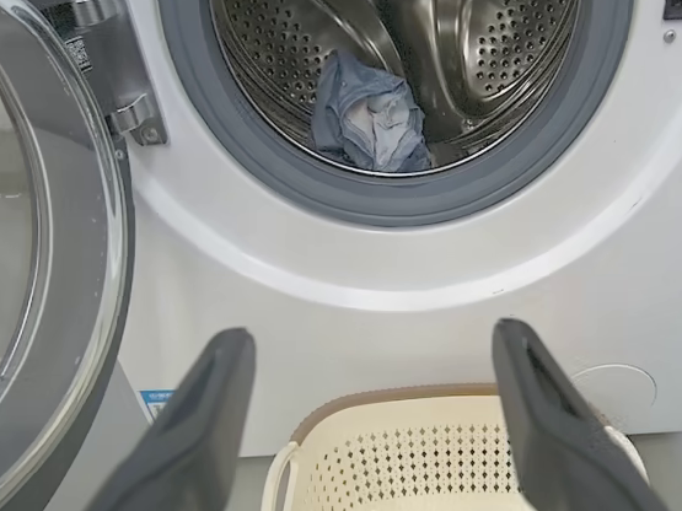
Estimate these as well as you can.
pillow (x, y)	not found
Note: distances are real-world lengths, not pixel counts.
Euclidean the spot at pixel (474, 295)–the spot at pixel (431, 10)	36 centimetres
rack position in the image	can't see any rack
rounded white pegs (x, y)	no rounded white pegs in view
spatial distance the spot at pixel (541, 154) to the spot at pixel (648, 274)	14 centimetres
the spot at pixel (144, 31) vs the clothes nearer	the spot at pixel (144, 31)
